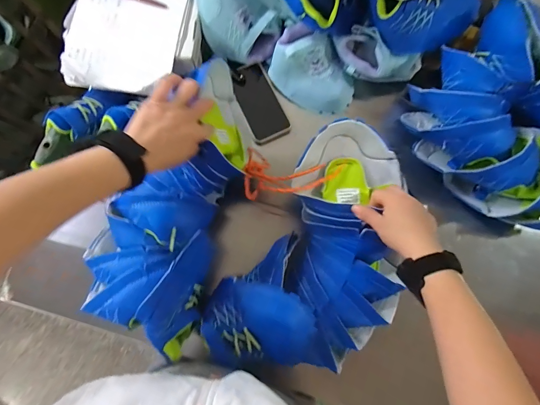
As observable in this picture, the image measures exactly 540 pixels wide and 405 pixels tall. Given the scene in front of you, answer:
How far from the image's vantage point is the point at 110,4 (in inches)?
21.73

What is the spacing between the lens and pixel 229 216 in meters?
0.640

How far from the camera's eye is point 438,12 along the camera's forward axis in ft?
1.788

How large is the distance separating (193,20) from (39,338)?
1.398 metres

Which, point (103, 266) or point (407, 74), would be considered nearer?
point (103, 266)

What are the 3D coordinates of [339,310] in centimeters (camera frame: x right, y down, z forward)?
(9.8, 15.3, 46.6)

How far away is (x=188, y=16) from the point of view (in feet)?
1.813

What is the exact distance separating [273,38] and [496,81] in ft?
1.274

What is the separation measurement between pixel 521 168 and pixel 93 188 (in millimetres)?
574

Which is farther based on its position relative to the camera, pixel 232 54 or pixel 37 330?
pixel 37 330

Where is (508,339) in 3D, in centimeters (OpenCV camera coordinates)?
(40.5, 23.2, 56.7)

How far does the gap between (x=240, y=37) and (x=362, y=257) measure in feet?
1.470

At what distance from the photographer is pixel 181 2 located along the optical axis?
1.826 feet

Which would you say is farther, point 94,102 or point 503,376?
point 94,102

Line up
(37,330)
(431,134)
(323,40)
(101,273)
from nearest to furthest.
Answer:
1. (101,273)
2. (431,134)
3. (323,40)
4. (37,330)

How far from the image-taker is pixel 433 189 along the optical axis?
0.597 metres

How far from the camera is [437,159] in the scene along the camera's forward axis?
59.4 cm

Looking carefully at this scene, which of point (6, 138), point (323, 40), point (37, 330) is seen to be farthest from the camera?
point (37, 330)

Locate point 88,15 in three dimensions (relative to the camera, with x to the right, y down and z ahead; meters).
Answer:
(-0.319, -0.330, 0.545)

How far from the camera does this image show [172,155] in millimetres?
379

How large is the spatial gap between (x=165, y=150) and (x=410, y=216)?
12.20 inches

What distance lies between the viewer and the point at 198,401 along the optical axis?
0.249 meters

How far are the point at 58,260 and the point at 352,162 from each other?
549 millimetres
